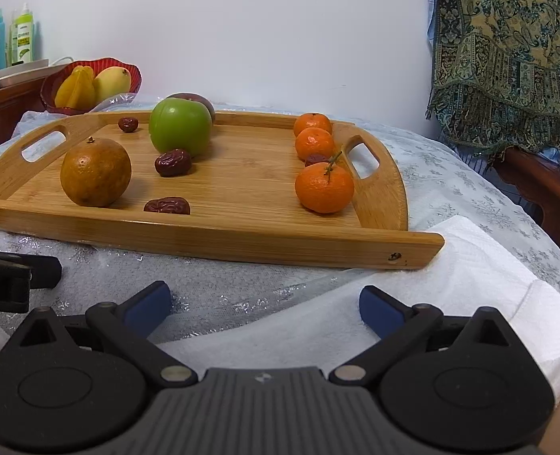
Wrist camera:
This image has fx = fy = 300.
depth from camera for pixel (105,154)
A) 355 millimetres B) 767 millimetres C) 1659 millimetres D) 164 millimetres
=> D) 164 millimetres
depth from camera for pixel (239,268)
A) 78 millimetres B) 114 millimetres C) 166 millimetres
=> C) 166 millimetres
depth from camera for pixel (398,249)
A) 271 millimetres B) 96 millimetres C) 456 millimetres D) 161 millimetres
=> D) 161 millimetres
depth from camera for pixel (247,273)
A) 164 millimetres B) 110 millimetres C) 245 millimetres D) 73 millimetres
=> A) 164 millimetres
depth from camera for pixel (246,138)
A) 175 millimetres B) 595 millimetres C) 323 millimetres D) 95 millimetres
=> C) 323 millimetres
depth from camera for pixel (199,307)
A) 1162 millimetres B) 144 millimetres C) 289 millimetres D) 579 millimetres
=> B) 144 millimetres
